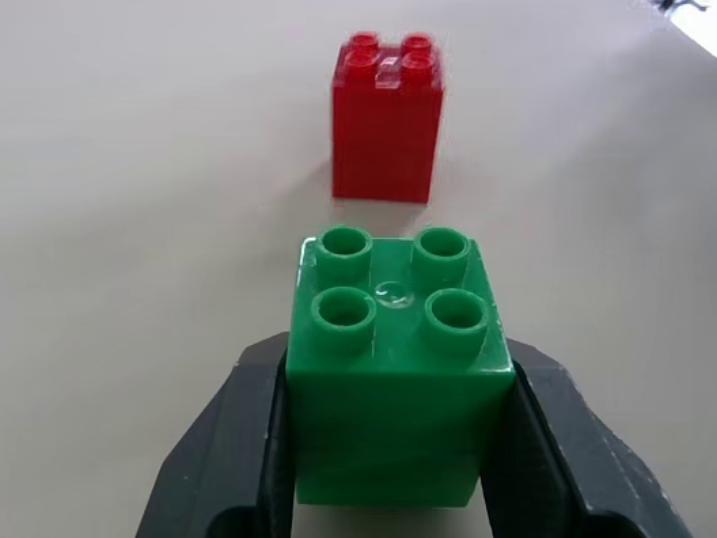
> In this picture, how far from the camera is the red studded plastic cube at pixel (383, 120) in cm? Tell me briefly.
16.0 centimeters, roughly.
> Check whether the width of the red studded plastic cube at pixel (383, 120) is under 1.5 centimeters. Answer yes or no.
no
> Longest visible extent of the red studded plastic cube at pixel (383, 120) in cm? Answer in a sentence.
I'd guess 4.8 centimeters.
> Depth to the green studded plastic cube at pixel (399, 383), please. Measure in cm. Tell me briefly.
7.6 centimeters, roughly.
